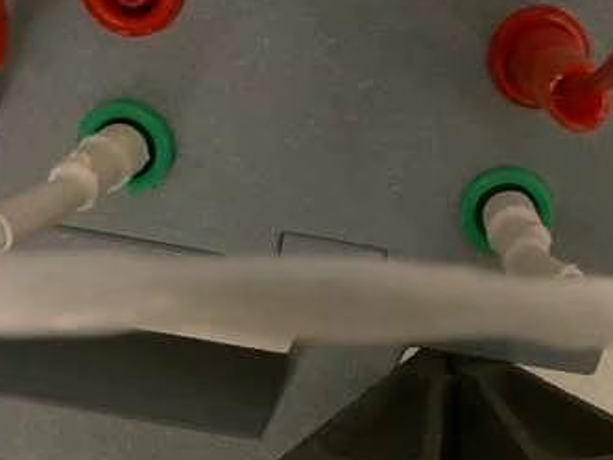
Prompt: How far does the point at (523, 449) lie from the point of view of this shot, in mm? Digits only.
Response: 87

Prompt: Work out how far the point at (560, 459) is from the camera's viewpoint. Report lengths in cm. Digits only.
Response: 8.5

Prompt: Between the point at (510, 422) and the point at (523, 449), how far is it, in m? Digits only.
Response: 0.009

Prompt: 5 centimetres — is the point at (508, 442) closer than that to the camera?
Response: No.

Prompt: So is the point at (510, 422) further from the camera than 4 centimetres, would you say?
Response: Yes.

